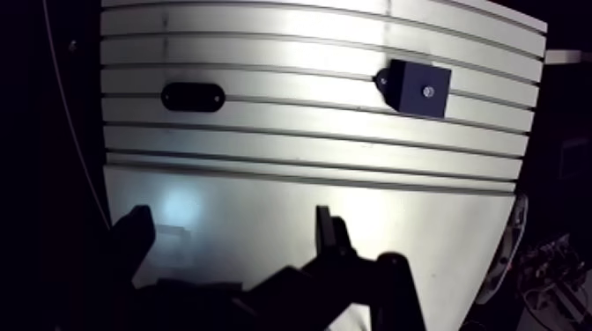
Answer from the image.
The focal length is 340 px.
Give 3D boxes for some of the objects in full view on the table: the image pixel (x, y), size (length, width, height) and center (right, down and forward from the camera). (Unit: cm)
1. black box: [414, 88]; [8.4, 7.3, 7.7]; [17.8, -11.8, 47.7] cm
2. black oval plate: [183, 97]; [10.2, 4.3, 2.3]; [-15.9, -10.6, 50.1] cm

